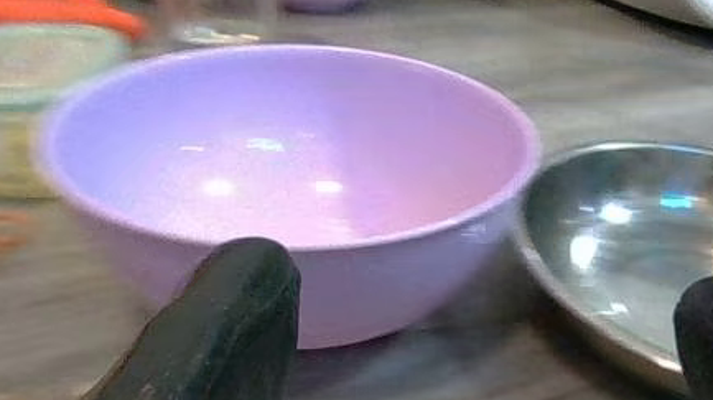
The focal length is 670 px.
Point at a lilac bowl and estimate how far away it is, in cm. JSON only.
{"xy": [285, 170], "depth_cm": 24.5}
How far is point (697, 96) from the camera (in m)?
0.45
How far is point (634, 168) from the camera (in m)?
0.28
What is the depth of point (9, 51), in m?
0.28
